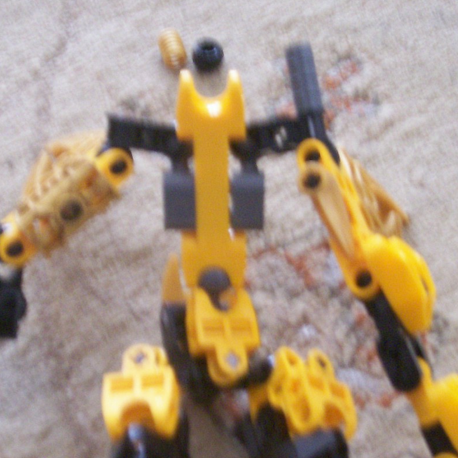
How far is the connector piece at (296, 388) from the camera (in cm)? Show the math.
Edge pixels: (249, 399), (353, 400)
Real size ≈ 2.4 cm
Apparent size = √((353 − 249)² + (400 − 399)²) = 104 px
Focal length ≈ 1240 px
Depth = focal length × real size / apparent size = 1240 × 2.4 / 104 = 28.6 cm
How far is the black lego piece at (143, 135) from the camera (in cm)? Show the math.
Edge pixels: (107, 130), (191, 149)
Real size ≈ 2.4 cm
Apparent size = √((191 − 107)² + (149 − 130)²) = 86 px
Depth = focal length × real size / apparent size = 1240 × 2.4 / 86 = 34.6 cm
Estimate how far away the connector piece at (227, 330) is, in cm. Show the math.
Edge pixels: (227, 288), (227, 387)
Real size ≈ 2.5 cm
Apparent size = 387 − 288 = 99 px
Depth = focal length × real size / apparent size = 1240 × 2.5 / 99 = 31.3 cm
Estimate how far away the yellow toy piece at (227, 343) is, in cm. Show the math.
Edge pixels: (227, 288), (227, 387)
Real size ≈ 2.5 cm
Apparent size = 387 − 288 = 99 px
Depth = focal length × real size / apparent size = 1240 × 2.5 / 99 = 31.3 cm
